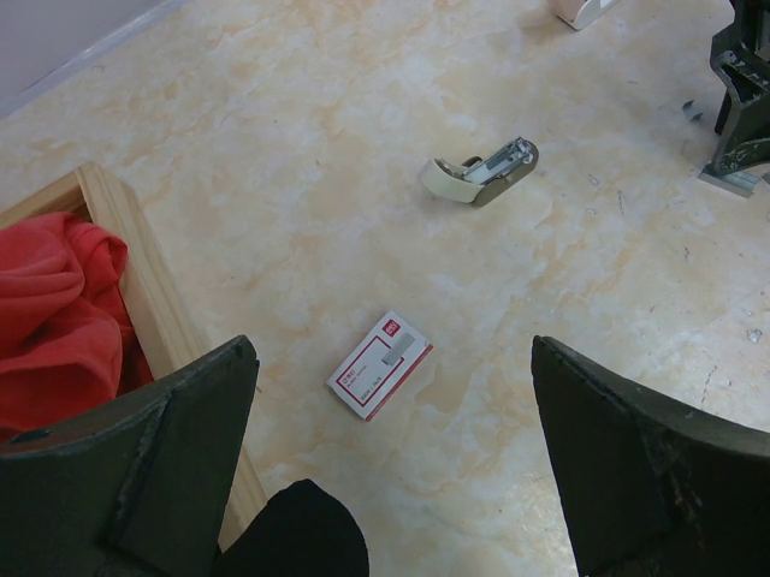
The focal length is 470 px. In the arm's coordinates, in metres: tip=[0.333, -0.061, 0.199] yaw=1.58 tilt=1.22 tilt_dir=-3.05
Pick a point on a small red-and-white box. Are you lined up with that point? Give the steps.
Small red-and-white box: pixel (386, 357)
Spot straight below the gripper: (451, 405)
Gap right in the picture ≈ -0.041 m
Gap up in the picture ≈ 0.031 m
Picture right, in the arm's axes = (cos(yaw), sin(yaw)) = (cos(1.58), sin(1.58)) = (-0.009, 1.000)
Picture up, in the arm's axes = (-sin(yaw), cos(yaw)) = (-1.000, -0.009)
Move = gap right * picture right + gap up * picture up = -0.041 * (-0.009, 1.000) + 0.031 * (-1.000, -0.009) = (-0.031, -0.041) m
Target = tip + move = (0.333, -0.061) + (-0.031, -0.041) = (0.302, -0.102) m
Distance to move = sqrt((-0.031)^2 + (-0.041)^2) = 0.051 m
Lined up (within 0.02 m)? 0.051 >= 0.02, so no
